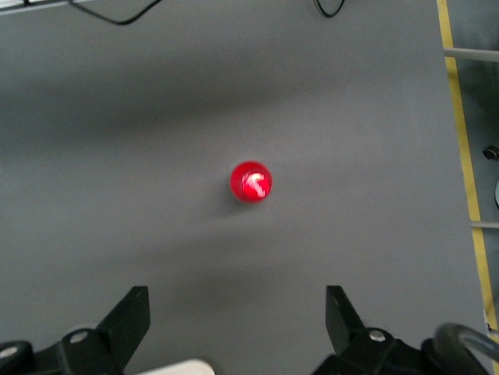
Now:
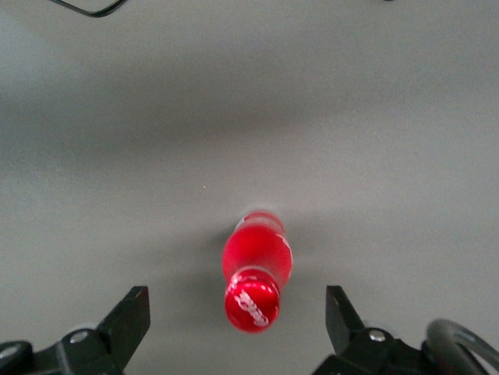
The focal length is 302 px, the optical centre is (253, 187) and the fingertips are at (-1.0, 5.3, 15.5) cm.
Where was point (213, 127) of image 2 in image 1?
[210, 105]
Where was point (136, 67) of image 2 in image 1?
[153, 62]
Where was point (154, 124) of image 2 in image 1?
[166, 103]
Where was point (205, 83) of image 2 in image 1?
[203, 74]
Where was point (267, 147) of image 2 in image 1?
[249, 118]
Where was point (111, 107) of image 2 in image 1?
[134, 91]
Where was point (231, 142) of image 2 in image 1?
[223, 116]
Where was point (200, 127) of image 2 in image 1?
[201, 105]
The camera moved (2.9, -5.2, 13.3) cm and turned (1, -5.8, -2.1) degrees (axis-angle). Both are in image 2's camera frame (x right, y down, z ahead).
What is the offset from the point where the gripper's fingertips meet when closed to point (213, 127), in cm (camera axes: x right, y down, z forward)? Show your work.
In image 1: (210, 105)
Lens distortion: small
Without the rotation = (210, 105) rotated by (-1, 5.8, 2.1) degrees = (244, 110)
Disparity in x = 244 - 213 = 31 px
Pixels from centre = 244 - 253 = -9 px
Depth = (focal length · move right - pixels from centre · move ahead) / disparity = (302 · 2.9 - (-9) · 13.3) / 31 = (875.8 - (-119.7)) / 31 = 995.5 / 31 = 32.1 cm
Right of the camera = (x - centre x) · depth / focal length = (213 - 253) · 32.1 / 302 = -4.3 cm
Down from the camera = (y - centre y) · depth / focal length = (127 - 187) · 32.1 / 302 = -6.4 cm
Offset = (right, down, depth) - fingertips = (-4.3, -6.4, 32.1) - (-1.0, 5.3, 15.5) = (-3.3, -11.7, 16.6) cm
Would the fingertips close on that exact spot? no
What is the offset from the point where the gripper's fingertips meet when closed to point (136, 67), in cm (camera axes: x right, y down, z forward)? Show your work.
In image 1: (153, 62)
Lens distortion: small
Without the rotation = (153, 62) rotated by (-1, 5.8, 2.1) degrees = (191, 68)
Disparity in x = 191 - 136 = 55 px
Pixels from centre = 191 - 253 = -62 px
Depth = (focal length · move right - pixels from centre · move ahead) / disparity = (302 · 2.9 - (-62) · 13.3) / 55 = (875.8 - (-824.6)) / 55 = 1700.4 / 55 = 30.9 cm
Right of the camera ≈ -12.1 cm
Down from the camera ≈ -12.5 cm
Offset = (right, down, depth) - fingertips = (-12.1, -12.5, 30.9) - (-1.0, 5.3, 15.5) = (-11.1, -17.8, 15.4) cm
Would the fingertips close on that exact spot? no
